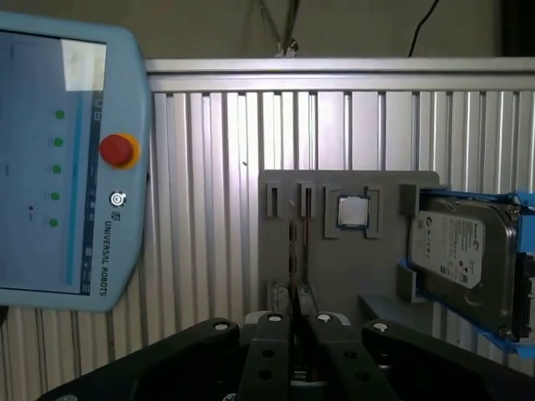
If the camera photo were rotated 180 degrees, which side of the light blue teach pendant would the silver hard drive appear on: left or right? left
If the image were displayed upside down on a monitor, which of the light blue teach pendant or the silver hard drive would a viewer see further up the screen? the silver hard drive
Would a block dropped immediately to the image-left of the silver hard drive crowd the space between the silver hard drive and the square chip @ column 353, row 211? yes
If you slide a sheet of paper up over the printed photo from its bottom edge, which of the silver hard drive or the light blue teach pendant gets hidden first? the silver hard drive
Which way would a fan aimed from the square chip @ column 353, row 211 at the light blue teach pendant push the air, left or right as seen by the camera? left
